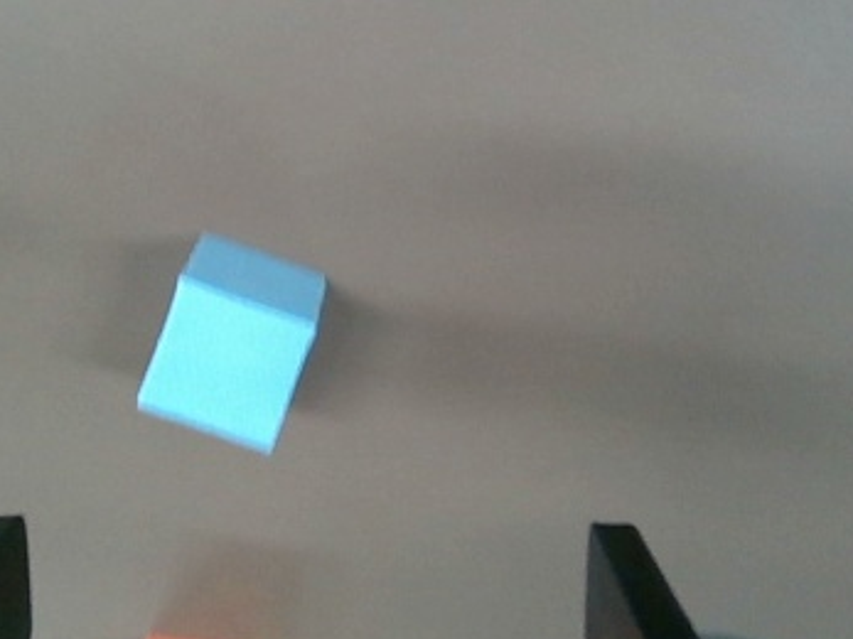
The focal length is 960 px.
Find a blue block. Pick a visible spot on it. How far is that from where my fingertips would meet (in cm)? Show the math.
Where the fingertips would meet: pixel (317, 544), depth ≈ 16.4 cm
Blue block: pixel (232, 345), depth ≈ 38.5 cm
Ahead = object depth − fingertip depth = 38.5 − 16.4 = 22.1 cm
Right of the fingertips ≈ -4.9 cm
Down from the fingertips ≈ 0.0 cm
Straight-line distance = √(ahead² + right² + down²) = √(22.1² + (-4.9)² + 0.0²) = 22.6 cm
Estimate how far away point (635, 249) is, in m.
0.438
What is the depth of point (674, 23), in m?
0.412
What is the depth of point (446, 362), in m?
0.452
